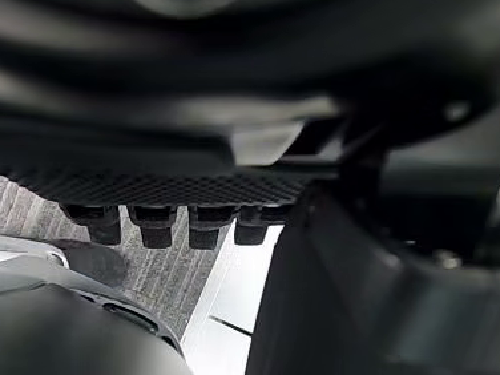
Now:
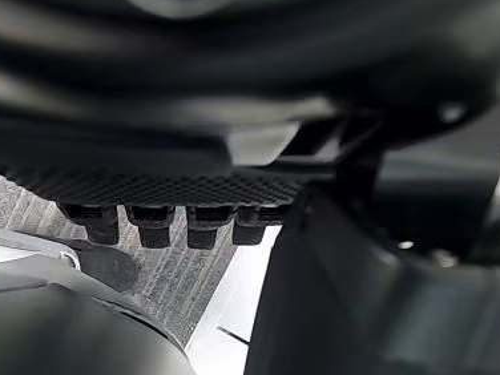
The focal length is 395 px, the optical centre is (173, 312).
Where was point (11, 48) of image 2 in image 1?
on the gripper
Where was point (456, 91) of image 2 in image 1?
on the gripper
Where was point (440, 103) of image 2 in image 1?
on the gripper
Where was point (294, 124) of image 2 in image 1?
on the gripper
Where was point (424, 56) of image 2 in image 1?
on the gripper
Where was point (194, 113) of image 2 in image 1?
on the gripper
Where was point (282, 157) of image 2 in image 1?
on the gripper
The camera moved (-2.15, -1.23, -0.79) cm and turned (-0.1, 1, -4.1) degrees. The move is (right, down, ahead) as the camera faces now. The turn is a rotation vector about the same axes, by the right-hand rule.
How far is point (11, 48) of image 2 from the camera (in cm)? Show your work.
Match in image 1: it moves with the camera, so can't triangulate
Depth by eye ≈ 4.3 cm
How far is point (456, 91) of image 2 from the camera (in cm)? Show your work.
Match in image 1: it moves with the camera, so can't triangulate
Depth by eye ≈ 4.4 cm
